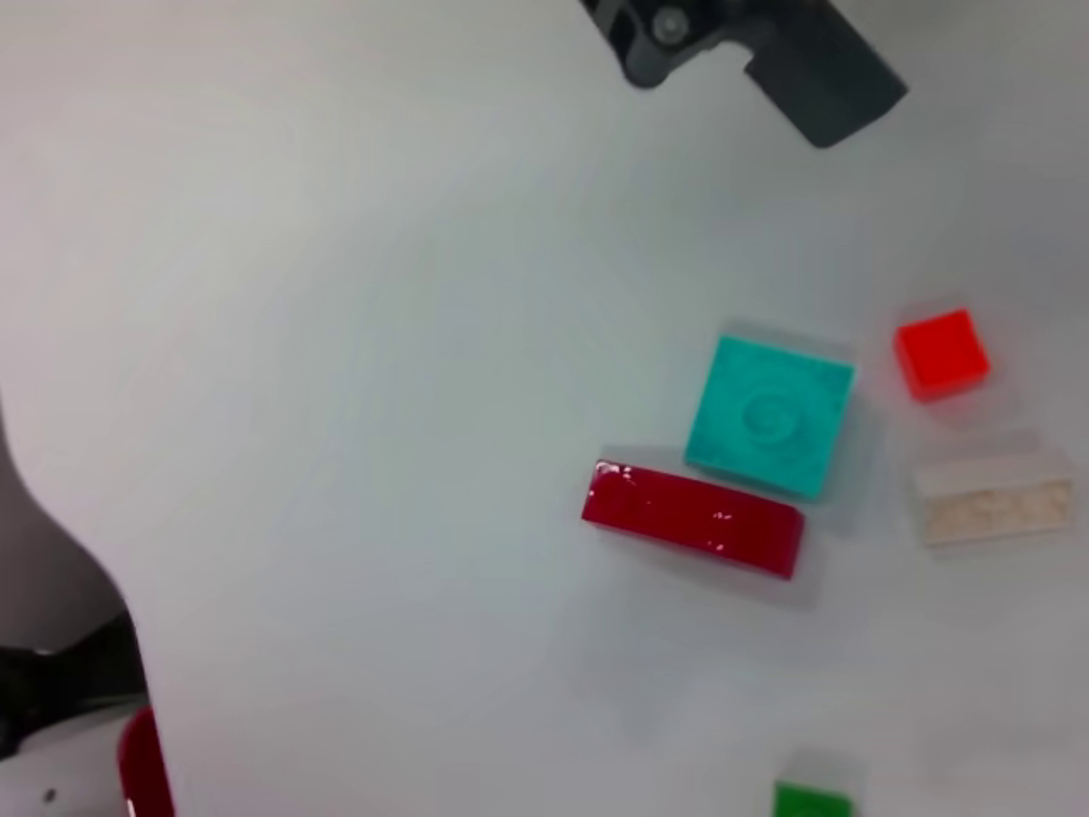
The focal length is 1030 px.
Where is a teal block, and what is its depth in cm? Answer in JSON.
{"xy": [769, 414], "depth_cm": 23.9}
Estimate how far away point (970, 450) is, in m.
0.238
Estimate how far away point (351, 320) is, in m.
0.274
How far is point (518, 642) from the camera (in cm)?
24.4
